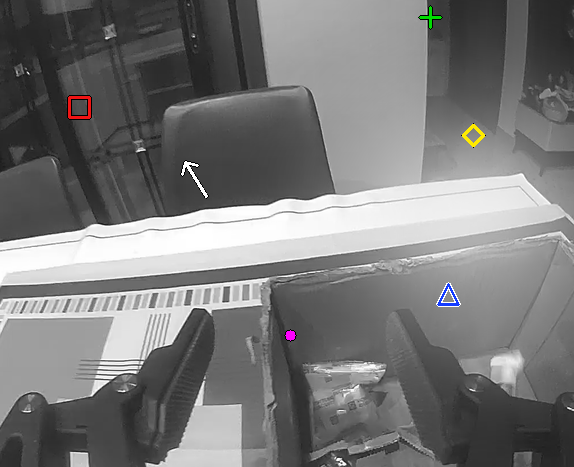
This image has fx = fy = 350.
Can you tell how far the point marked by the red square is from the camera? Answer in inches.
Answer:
50.0 in
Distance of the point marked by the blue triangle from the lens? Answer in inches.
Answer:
9.3 in
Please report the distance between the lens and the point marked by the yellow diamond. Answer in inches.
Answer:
94.1 in
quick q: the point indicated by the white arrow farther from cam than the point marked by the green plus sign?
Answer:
No
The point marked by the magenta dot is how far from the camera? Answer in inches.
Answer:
9.8 in
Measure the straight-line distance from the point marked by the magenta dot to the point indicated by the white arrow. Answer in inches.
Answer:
25.5 in
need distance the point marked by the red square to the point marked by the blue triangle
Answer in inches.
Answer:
61.8 in
